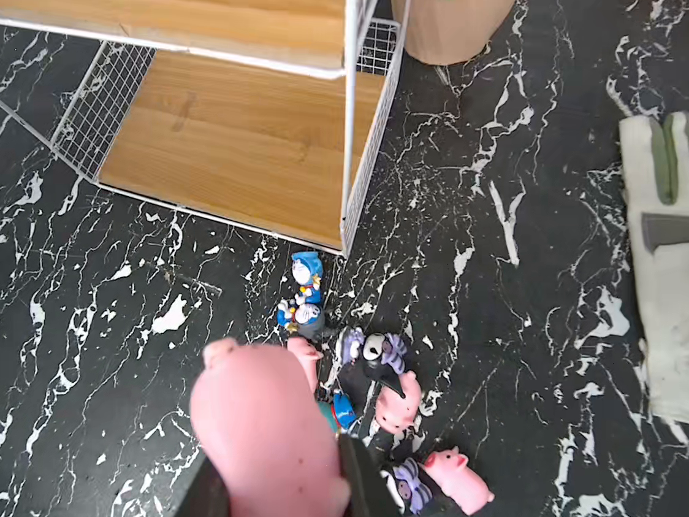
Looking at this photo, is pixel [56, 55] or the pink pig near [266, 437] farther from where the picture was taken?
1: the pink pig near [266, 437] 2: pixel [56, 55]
2
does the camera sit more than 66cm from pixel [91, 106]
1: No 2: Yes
1
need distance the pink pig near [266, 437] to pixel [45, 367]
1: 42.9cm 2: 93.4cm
1
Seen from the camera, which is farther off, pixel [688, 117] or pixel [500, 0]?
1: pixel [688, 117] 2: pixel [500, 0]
1
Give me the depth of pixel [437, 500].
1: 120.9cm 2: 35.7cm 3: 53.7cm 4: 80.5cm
2
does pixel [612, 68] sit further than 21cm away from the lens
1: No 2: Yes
2
